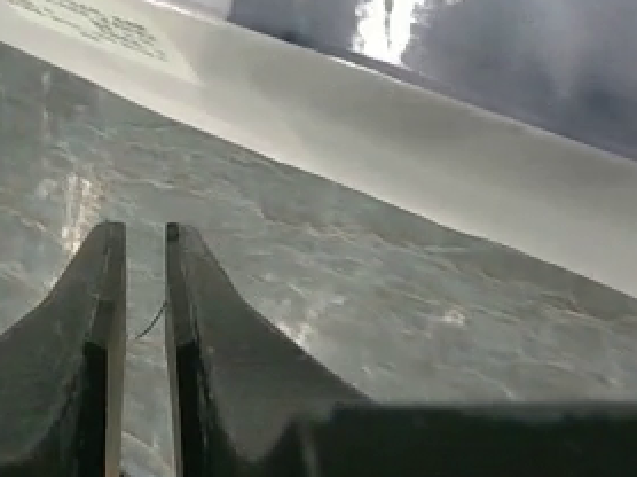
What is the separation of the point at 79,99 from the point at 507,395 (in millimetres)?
134

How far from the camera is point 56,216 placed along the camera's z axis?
27.0 centimetres

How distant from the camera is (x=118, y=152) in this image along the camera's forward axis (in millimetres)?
247

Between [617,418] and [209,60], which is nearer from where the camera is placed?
[617,418]

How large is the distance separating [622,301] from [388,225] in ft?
0.17

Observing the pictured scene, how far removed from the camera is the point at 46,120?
25.5 cm

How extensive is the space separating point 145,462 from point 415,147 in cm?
18.8

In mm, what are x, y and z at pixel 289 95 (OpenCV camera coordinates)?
(-5, -24, 150)

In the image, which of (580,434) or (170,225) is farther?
(170,225)

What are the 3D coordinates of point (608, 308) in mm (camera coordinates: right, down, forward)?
(58, 13, 200)

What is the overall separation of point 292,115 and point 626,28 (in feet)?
0.21

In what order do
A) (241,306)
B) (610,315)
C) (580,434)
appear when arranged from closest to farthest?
(580,434) < (241,306) < (610,315)

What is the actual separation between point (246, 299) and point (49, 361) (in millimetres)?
27

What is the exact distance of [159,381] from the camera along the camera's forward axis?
0.28 meters

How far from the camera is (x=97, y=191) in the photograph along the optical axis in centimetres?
25.7

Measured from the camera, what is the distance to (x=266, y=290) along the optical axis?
24.1 cm

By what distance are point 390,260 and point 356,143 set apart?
0.227 ft

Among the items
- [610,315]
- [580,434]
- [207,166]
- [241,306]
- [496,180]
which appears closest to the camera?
[580,434]

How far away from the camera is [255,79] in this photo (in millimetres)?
150

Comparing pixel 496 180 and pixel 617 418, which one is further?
pixel 496 180

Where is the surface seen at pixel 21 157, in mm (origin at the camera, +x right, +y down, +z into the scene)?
(-91, -24, 267)

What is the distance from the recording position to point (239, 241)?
0.24 meters

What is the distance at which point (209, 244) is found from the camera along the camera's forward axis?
24.4 centimetres
